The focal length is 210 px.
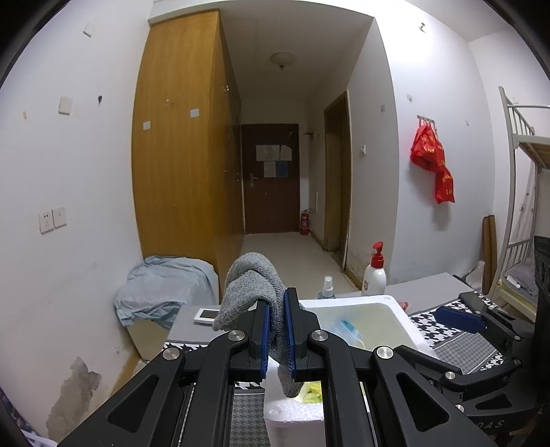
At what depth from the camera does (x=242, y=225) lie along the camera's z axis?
3484 mm

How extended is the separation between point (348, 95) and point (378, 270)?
7.070 ft

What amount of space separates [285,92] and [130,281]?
3637mm

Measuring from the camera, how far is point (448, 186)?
119.6cm

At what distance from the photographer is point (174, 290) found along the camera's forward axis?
1.039 metres

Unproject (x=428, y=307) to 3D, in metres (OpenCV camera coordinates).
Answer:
(0.422, 0.191, 0.456)

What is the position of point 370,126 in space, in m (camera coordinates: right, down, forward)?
(0.808, -0.966, 1.504)

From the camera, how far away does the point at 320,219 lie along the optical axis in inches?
126.52

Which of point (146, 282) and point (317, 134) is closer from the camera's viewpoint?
point (146, 282)

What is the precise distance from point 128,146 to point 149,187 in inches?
13.86

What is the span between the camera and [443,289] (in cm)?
52.4

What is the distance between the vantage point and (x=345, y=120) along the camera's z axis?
2009mm

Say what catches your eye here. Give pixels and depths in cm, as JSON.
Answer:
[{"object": "pale blue sheet", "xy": [165, 289], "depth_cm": 104.9}, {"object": "grey knitted sock", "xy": [249, 279], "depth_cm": 12.3}]

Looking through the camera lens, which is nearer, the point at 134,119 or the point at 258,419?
the point at 258,419

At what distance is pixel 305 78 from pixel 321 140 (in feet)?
3.351

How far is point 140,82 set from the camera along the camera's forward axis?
98.4 cm

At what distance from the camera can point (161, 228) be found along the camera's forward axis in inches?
52.28
